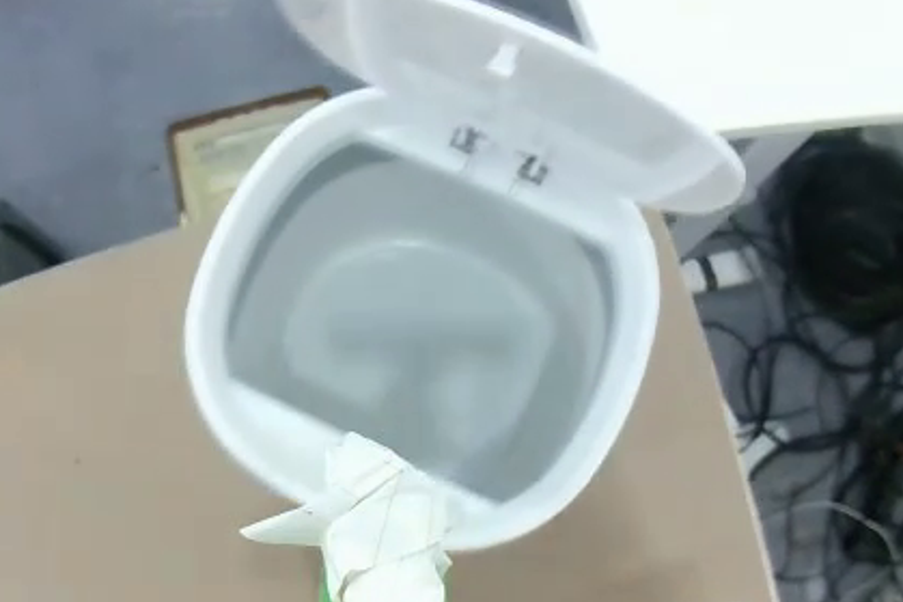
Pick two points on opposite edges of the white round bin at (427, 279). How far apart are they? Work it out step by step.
Real span ≈ 12.9 cm
Edge pixels: (231, 202), (652, 331)
Span in the image = √((652 - 231)² + (331 - 202)²) = 440 px
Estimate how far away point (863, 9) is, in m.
0.399
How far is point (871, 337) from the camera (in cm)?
124.1
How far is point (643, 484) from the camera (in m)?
0.355
